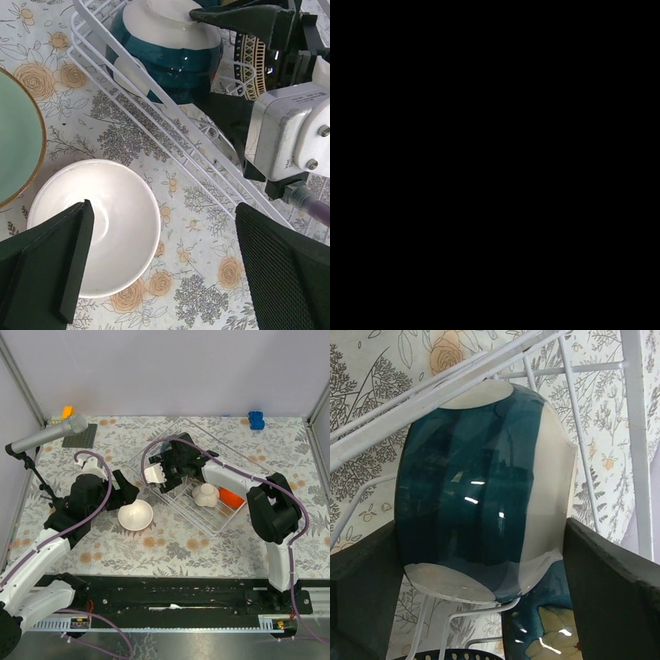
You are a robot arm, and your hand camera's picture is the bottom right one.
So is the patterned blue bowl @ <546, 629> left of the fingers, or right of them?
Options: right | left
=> right
